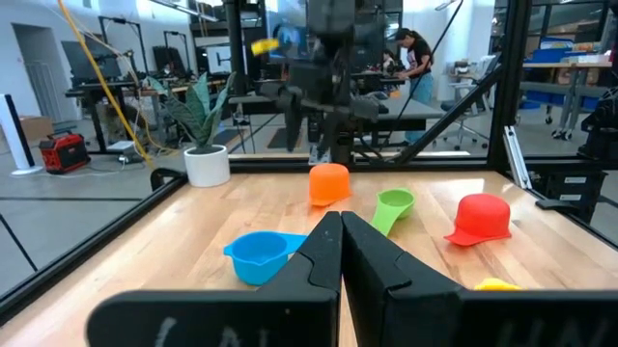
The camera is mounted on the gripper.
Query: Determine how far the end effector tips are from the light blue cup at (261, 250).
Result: 0.32 meters
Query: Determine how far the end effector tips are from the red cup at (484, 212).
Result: 0.42 meters
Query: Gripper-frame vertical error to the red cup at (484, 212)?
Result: 0.15 meters down
